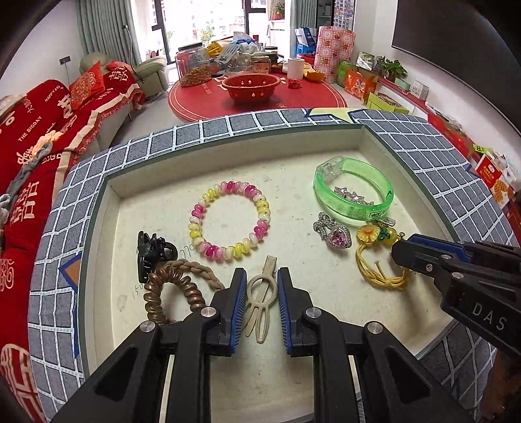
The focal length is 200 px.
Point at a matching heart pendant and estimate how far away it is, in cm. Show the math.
Location: (337, 236)
Edge pixels: (326, 243), (339, 224)
Size in the image = √((339 − 326)² + (243 − 224)²) = 23 px
Physical size ≈ 1.7 cm
Distance from the camera = focal length × physical size / size in the image = 200 × 1.7 / 23 = 14.8 cm
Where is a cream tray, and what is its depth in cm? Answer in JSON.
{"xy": [228, 143], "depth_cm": 17.4}
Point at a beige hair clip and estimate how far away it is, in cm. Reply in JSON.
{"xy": [260, 299], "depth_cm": 12.0}
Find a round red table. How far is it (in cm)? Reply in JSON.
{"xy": [203, 101], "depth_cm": 58.8}
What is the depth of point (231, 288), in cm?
9.9
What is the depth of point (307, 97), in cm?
58.6
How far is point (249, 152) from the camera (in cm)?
18.5
